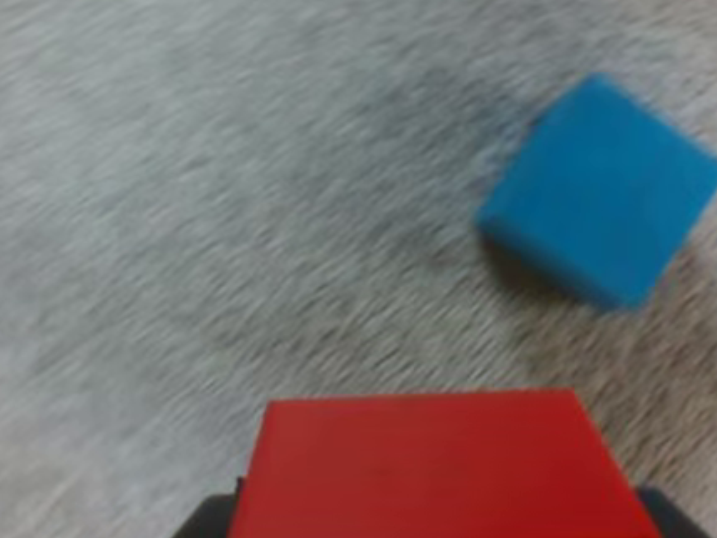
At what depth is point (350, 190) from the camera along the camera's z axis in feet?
0.88

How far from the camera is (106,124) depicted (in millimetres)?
264

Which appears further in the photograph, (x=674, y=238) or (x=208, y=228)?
(x=208, y=228)

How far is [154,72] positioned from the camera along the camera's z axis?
0.27 m

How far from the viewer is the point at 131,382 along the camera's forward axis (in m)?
0.26

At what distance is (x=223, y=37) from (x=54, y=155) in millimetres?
53

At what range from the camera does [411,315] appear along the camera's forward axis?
10.55 inches

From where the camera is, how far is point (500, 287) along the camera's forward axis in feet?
0.89

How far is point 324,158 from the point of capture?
0.27 m

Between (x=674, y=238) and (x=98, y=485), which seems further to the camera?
(x=98, y=485)

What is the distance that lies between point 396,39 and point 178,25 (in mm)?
57

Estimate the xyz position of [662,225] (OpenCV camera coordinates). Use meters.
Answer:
(0.069, -0.010, 0.231)

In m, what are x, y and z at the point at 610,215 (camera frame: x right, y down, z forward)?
(0.057, -0.012, 0.230)

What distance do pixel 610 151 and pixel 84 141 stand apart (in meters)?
0.13

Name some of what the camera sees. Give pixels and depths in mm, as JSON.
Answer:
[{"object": "blue cube", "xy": [603, 213], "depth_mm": 230}, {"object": "red cube", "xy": [443, 530], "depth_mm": 92}]

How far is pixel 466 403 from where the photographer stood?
12.3 centimetres

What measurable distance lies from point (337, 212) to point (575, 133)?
0.07 m
